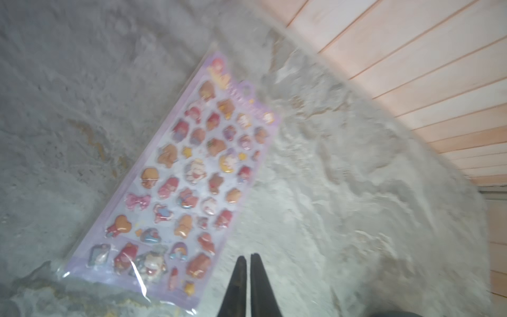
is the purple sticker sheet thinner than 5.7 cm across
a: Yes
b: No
b
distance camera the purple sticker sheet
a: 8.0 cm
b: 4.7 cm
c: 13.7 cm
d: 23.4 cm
c
